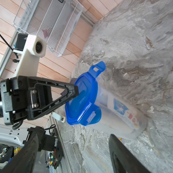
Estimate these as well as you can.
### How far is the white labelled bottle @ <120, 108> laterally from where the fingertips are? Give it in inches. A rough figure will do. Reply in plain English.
Should be 3 in to the right.

